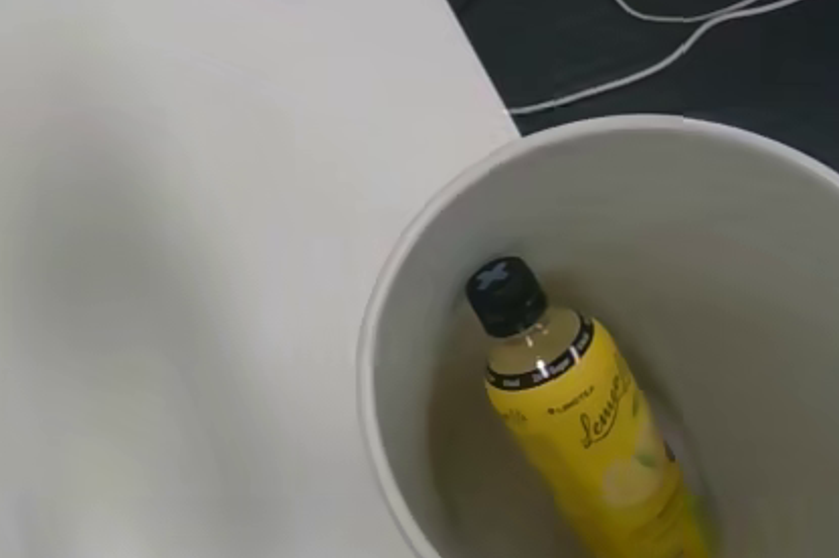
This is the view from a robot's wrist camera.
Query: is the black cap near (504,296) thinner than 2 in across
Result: yes
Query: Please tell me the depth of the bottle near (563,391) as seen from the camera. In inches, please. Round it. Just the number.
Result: 14
